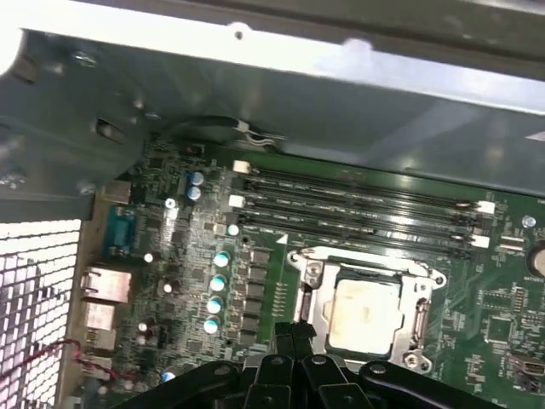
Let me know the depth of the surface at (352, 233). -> 8.4 inches.
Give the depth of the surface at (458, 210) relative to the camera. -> 8.3 inches.
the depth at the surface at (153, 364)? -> 8.3 inches.
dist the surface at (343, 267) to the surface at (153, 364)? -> 5.3 inches.
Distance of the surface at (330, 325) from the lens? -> 8.2 inches.
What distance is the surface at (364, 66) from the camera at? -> 2.5 inches.
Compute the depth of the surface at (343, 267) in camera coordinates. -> 8.3 inches.
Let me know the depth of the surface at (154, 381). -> 8.3 inches.
